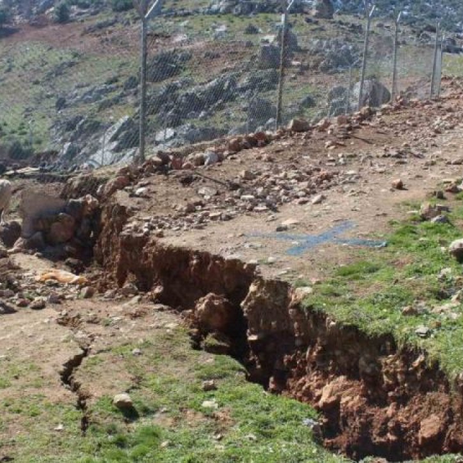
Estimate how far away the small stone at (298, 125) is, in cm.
994.5
